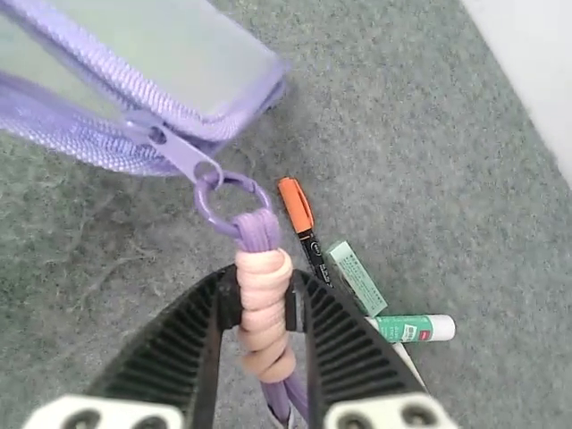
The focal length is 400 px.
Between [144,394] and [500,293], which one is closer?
[144,394]

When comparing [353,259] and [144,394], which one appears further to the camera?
[353,259]

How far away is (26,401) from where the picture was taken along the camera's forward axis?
9.28 inches

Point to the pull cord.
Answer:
(263, 327)

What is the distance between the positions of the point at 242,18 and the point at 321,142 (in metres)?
0.112

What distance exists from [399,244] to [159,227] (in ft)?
0.613

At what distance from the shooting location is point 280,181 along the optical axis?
0.302 m

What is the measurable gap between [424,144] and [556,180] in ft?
0.498

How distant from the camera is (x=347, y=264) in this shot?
0.968ft

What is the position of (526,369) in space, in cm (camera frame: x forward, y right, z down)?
(35.4, 20.3, 13.5)

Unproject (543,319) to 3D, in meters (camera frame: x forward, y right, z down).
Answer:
(0.367, 0.226, 0.095)

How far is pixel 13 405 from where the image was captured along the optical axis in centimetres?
23.3

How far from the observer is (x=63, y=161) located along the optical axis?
258 mm

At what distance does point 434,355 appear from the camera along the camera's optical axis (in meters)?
0.327

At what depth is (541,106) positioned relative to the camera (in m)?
0.384

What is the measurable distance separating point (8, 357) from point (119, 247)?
0.087m

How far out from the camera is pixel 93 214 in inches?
10.22

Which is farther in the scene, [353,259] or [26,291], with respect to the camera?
[353,259]
